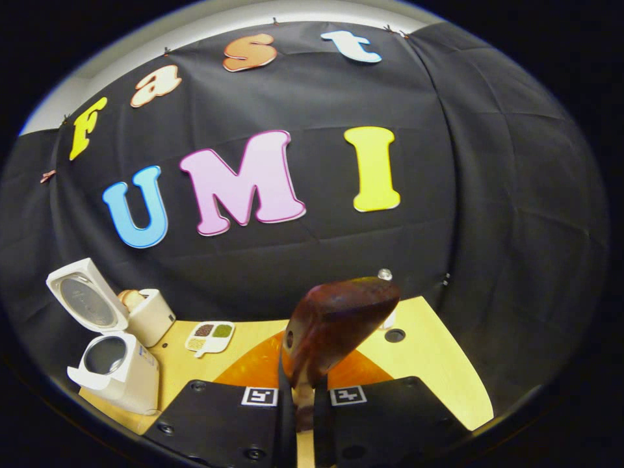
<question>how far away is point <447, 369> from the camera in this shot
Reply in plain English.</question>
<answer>I'd estimate 285 mm.</answer>
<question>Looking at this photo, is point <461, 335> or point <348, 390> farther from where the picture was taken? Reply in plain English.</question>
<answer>Point <461, 335> is the more distant one.</answer>
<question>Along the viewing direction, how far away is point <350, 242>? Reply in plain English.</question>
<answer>Looks like 678 mm.</answer>
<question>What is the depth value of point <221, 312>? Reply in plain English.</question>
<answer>About 719 mm from the camera.</answer>
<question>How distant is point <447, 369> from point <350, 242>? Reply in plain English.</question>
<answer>Around 529 mm.</answer>
